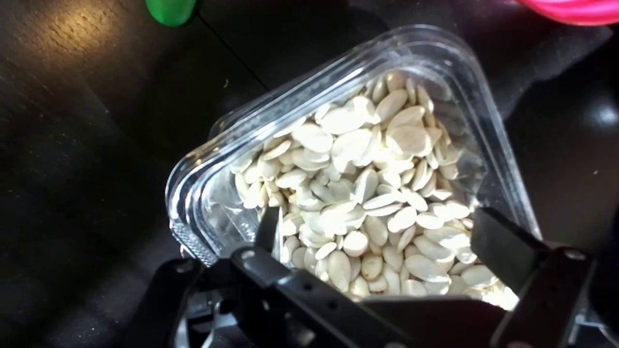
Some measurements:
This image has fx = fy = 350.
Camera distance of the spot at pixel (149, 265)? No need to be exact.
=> 24 cm
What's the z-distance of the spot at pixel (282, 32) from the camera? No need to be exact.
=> 19 cm
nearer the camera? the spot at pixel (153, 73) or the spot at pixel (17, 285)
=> The spot at pixel (153, 73)
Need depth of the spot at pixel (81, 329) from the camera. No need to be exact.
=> 27 cm
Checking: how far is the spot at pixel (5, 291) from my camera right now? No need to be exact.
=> 25 cm
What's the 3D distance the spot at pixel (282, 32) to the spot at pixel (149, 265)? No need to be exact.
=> 18 cm
